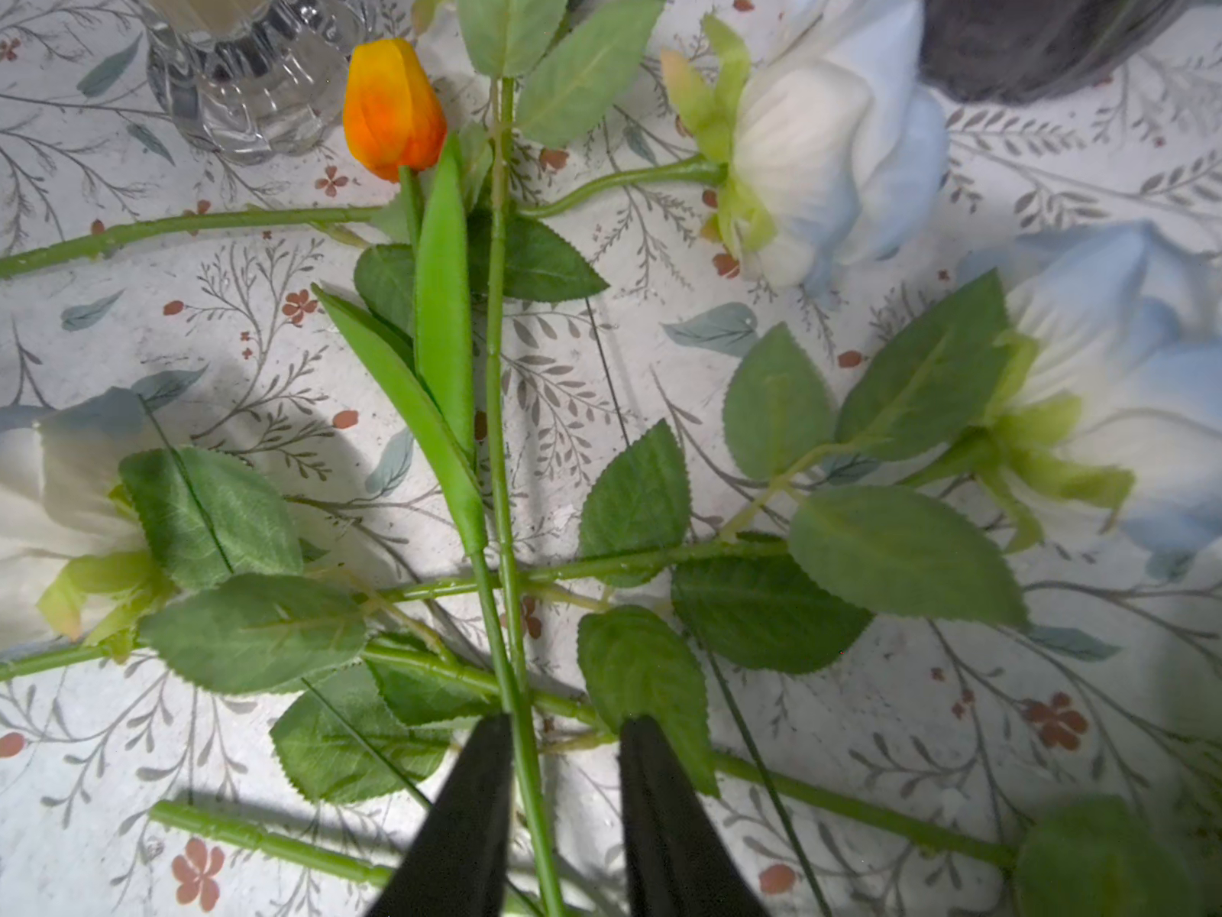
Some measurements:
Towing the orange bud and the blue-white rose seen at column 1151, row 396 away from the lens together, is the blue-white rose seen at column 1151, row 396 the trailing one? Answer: yes
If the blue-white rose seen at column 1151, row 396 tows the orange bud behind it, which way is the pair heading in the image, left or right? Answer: right
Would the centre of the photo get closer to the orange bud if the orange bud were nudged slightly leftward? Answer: no
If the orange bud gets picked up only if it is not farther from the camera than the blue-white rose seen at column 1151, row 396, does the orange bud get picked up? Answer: no
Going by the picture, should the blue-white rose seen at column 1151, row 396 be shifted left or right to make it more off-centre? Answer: right
